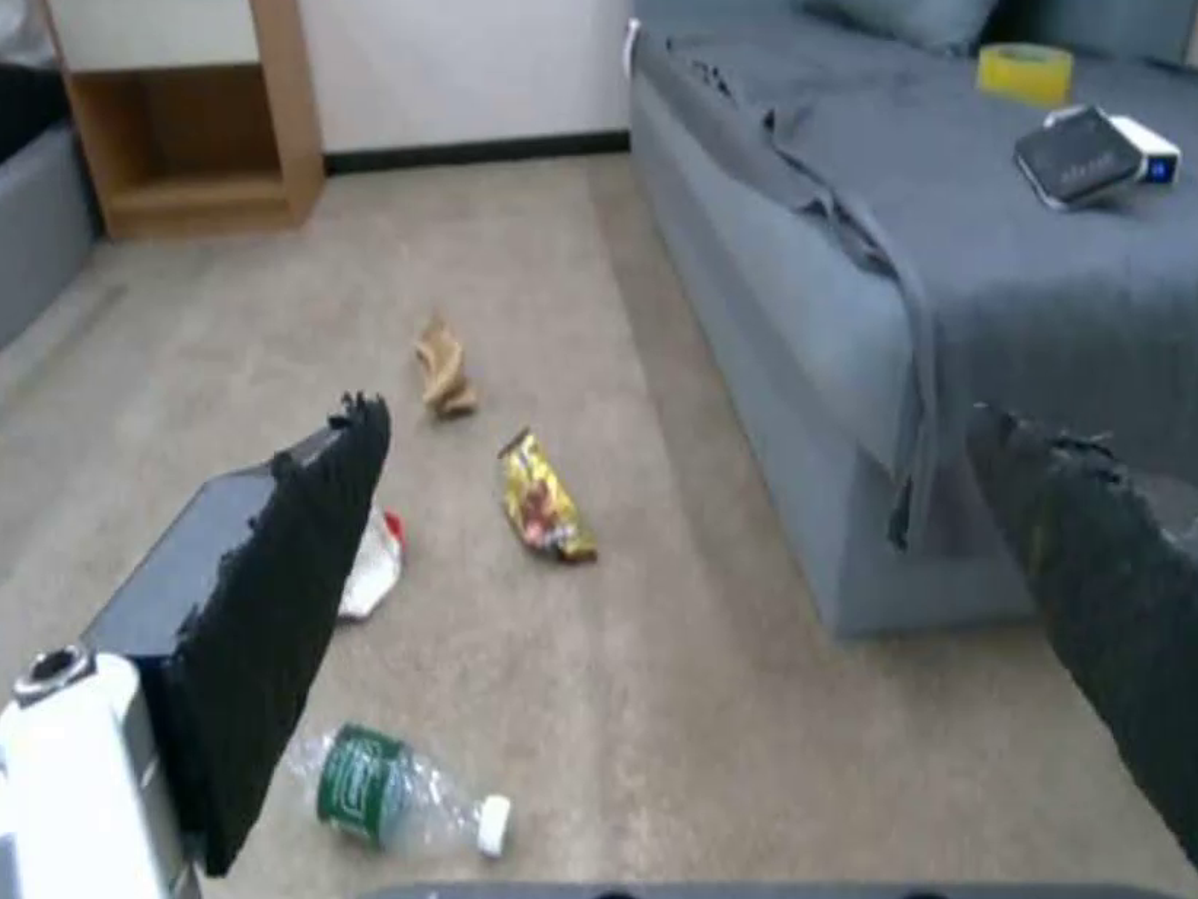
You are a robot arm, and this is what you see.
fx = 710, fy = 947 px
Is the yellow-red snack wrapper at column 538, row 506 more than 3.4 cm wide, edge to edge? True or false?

True

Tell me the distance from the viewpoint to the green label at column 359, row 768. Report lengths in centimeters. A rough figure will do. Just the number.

55

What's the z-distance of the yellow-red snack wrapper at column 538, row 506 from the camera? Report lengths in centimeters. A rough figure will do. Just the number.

86

